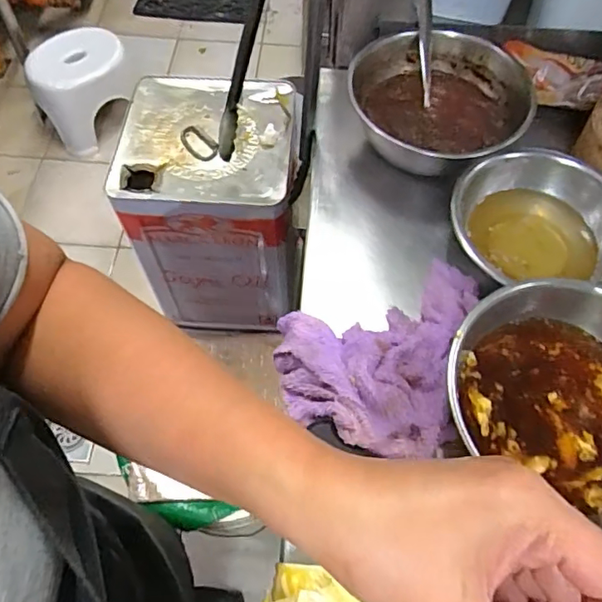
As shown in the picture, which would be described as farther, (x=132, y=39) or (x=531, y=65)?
(x=132, y=39)

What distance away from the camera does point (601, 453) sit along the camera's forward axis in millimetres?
371

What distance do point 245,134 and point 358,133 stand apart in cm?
24.4

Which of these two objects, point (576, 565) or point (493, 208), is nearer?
point (576, 565)

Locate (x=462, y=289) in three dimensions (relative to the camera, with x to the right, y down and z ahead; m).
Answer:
(0.138, -0.010, 0.460)

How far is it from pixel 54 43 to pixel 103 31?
0.14 metres

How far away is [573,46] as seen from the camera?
57.5 centimetres

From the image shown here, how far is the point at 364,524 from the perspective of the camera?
20.7cm

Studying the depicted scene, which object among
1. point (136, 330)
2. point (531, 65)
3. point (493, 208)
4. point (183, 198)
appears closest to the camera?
point (136, 330)

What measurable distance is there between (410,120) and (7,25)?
5.267 ft

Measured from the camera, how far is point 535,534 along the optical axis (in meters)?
0.19

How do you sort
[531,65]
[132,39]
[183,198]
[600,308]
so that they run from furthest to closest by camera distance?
[132,39] → [183,198] → [531,65] → [600,308]

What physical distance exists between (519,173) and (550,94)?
0.14m

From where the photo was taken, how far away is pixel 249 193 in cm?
68.9

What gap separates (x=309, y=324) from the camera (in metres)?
0.45

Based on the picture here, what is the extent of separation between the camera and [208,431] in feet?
0.78

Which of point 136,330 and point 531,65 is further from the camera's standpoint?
point 531,65

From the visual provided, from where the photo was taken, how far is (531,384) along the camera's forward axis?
0.39 metres

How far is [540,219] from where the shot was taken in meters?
0.48

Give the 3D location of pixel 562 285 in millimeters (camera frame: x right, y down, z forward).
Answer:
(192, -12, 392)

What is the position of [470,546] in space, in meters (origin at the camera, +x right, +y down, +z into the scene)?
(0.062, 0.090, 0.196)

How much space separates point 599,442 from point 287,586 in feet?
0.77

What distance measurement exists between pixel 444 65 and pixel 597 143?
172mm
